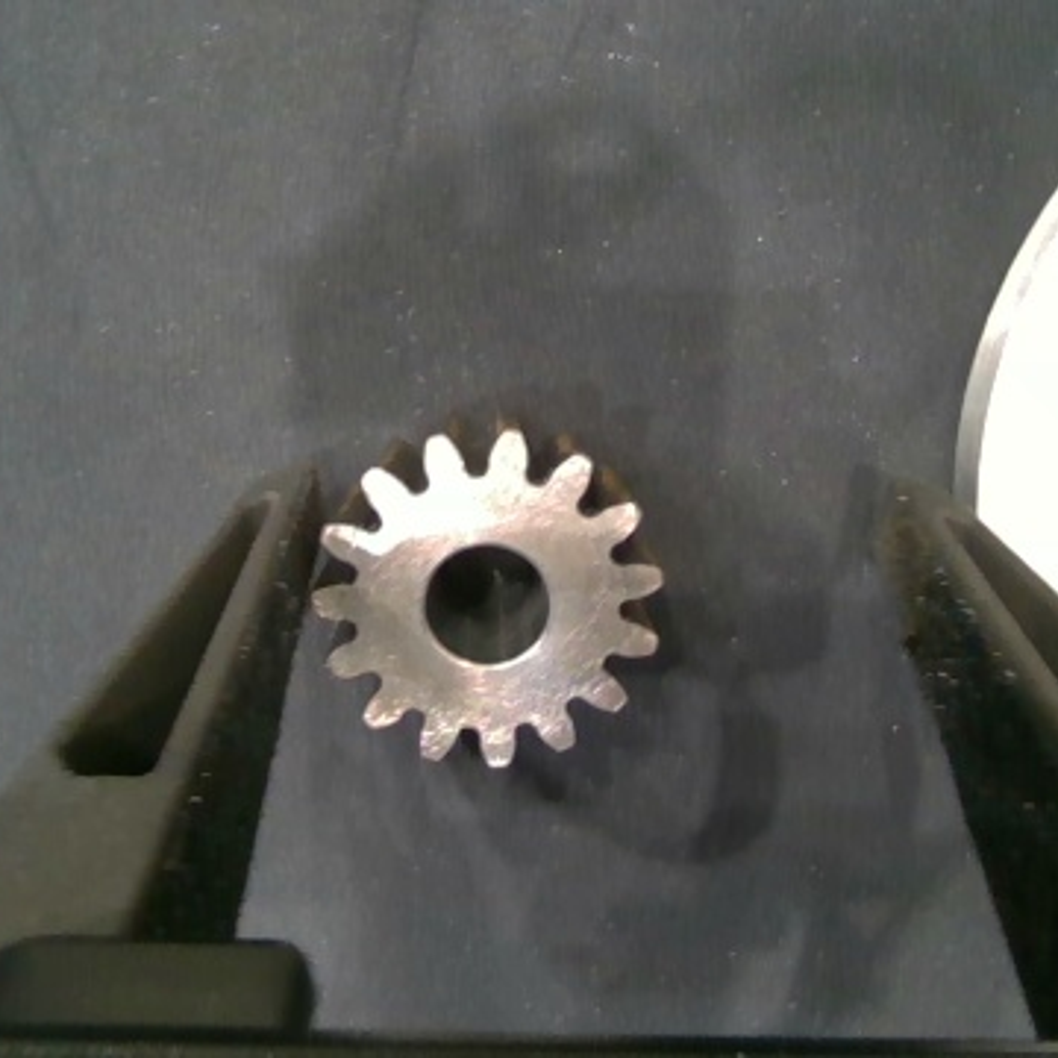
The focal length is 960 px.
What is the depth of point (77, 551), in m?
0.137
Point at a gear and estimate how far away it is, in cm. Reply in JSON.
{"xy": [483, 518], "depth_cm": 12.0}
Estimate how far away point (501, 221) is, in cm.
12.9
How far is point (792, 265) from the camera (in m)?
0.131
